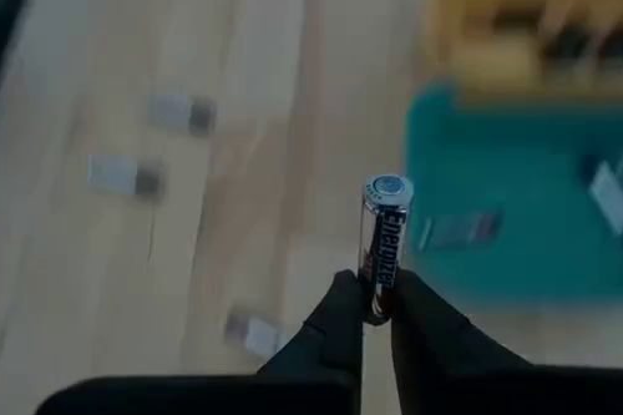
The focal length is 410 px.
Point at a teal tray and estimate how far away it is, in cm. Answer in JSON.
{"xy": [491, 158], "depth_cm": 23.6}
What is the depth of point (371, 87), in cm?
25.8
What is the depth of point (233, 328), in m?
0.210
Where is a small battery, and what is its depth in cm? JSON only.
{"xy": [389, 190], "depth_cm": 8.4}
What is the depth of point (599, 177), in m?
0.228
